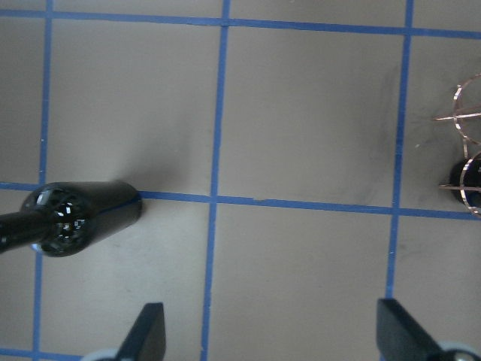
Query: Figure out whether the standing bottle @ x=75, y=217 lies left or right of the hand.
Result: left
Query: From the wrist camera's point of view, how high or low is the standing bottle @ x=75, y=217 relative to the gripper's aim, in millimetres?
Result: up: 10 mm
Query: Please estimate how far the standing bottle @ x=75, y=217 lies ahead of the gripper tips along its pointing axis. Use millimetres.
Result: 162 mm
